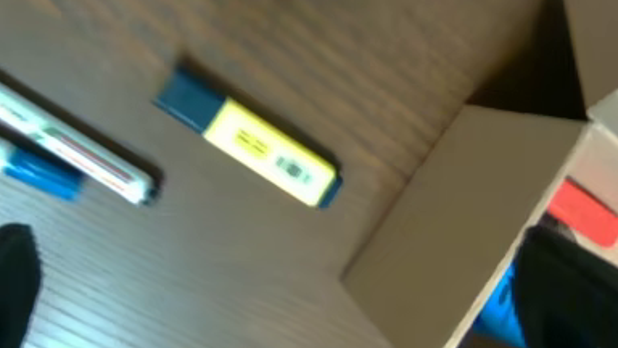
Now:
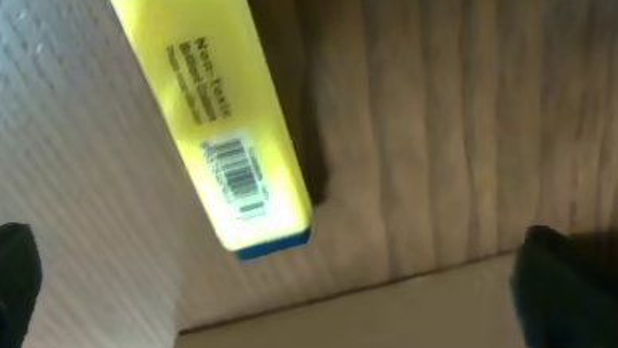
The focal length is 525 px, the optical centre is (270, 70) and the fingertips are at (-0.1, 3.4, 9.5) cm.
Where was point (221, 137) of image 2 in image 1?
[272, 156]
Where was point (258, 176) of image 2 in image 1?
[297, 164]
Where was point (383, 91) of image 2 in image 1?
[320, 105]
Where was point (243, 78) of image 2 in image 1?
[263, 132]
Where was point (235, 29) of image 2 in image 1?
[247, 117]
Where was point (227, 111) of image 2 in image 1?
[266, 146]
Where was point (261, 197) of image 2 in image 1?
[305, 171]
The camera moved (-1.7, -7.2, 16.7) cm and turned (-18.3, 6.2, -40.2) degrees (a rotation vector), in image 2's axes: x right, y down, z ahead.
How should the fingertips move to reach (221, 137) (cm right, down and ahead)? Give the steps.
In image 1: (272, 156)
Lens distortion: small
Without the rotation = (272, 156) rotated by (18.3, -6.2, 40.2) degrees = (220, -39)
Shift in y = -39 - 137 = -176 px
Pixels from centre = -39 - 70 = -109 px
Depth = (focal length * move down - pixels from centre * move ahead) / shift = (525 * (-7.2) - (-109) * 16.7) / (-176) = (-3780 - (-1820.3)) / (-176) = -1959.7 / (-176) = 11.1 cm
Right of the camera = (x - centre x) * depth / focal length = (221 - 270) * 11.1 / 525 = -1.0 cm
Down from the camera = (y - centre y) * depth / focal length = (137 - 70) * 11.1 / 525 = 1.4 cm
Offset = (right, down, depth) - fingertips = (-1.0, 1.4, 11.1) - (-0.1, 3.4, 9.5) = (-0.9, -2.0, 1.6) cm
Is that point where the fingertips would close? no
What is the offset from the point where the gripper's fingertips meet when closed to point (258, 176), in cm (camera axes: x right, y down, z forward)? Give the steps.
In image 1: (297, 164)
Lens distortion: small
Without the rotation = (297, 164) rotated by (18.3, -6.2, 40.2) degrees = (234, -16)
Shift in y = -16 - 176 = -192 px
Pixels from centre = -16 - 70 = -86 px
Depth = (focal length * move down - pixels from centre * move ahead) / shift = (525 * (-7.2) - (-86) * 16.7) / (-192) = (-3780 - (-1436.2)) / (-192) = -2343.8 / (-192) = 12.2 cm
Right of the camera = (x - centre x) * depth / focal length = (258 - 270) * 12.2 / 525 = -0.3 cm
Down from the camera = (y - centre y) * depth / focal length = (176 - 70) * 12.2 / 525 = 2.5 cm
Offset = (right, down, depth) - fingertips = (-0.3, 2.5, 12.2) - (-0.1, 3.4, 9.5) = (-0.2, -0.9, 2.7) cm
Is that point where the fingertips would close? no
